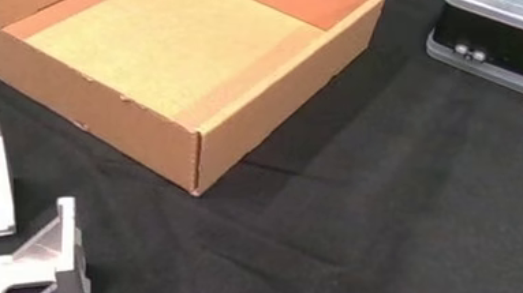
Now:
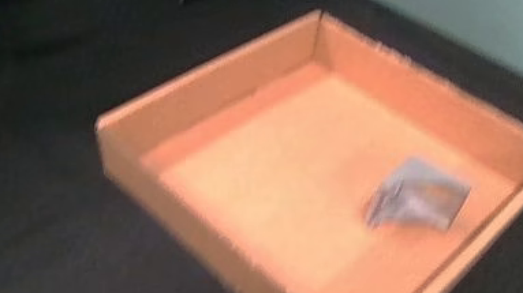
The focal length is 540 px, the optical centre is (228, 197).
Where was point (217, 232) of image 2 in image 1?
[54, 58]
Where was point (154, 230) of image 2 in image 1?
[1, 90]
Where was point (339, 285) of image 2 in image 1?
[187, 116]
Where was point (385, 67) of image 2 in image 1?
out of view
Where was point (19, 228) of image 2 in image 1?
out of view
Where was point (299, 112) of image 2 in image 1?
out of view
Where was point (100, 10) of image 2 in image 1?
out of view
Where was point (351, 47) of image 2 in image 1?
out of view
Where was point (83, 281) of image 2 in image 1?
out of view
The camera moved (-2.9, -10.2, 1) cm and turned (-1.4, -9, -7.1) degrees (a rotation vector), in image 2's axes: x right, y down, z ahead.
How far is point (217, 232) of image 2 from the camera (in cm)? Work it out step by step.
In image 1: (54, 58)
Lens distortion: small
With the camera's turn undone = (54, 58) rotated by (1.4, 9, 7.1) degrees = (161, 34)
Parallax in y = 34 - 232 = -198 px
Pixels from centre = 34 - 197 = -163 px
Depth = (focal length * move down - pixels from centre * move ahead) / parallax = (540 * (-10.2) - (-163) * 1) / (-198) = (-5508 - (-163)) / (-198) = -5345 / (-198) = 27.0 cm
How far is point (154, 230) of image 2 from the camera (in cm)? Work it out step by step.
In image 1: (1, 90)
Lens distortion: small
With the camera's turn undone = (1, 90) rotated by (1.4, 9, 7.1) degrees = (109, 61)
Parallax in y = 61 - 230 = -169 px
Pixels from centre = 61 - 197 = -136 px
Depth = (focal length * move down - pixels from centre * move ahead) / parallax = (540 * (-10.2) - (-136) * 1) / (-169) = (-5508 - (-136)) / (-169) = -5372 / (-169) = 31.8 cm
